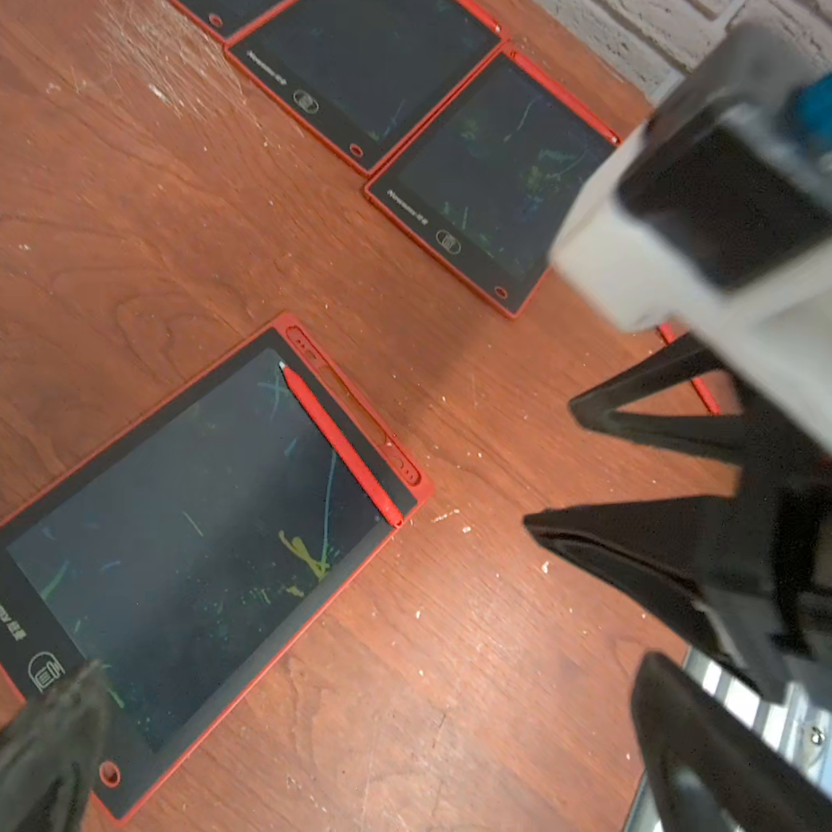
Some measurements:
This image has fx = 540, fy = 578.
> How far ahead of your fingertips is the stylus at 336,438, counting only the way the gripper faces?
about 211mm
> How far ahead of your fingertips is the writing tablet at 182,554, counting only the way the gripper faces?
about 152mm
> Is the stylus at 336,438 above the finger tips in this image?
yes
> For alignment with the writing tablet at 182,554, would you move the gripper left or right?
left
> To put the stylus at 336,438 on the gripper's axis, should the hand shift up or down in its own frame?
down
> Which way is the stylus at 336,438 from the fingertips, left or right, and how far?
left by 24mm
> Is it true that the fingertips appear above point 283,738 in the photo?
yes
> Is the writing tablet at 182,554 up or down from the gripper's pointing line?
down
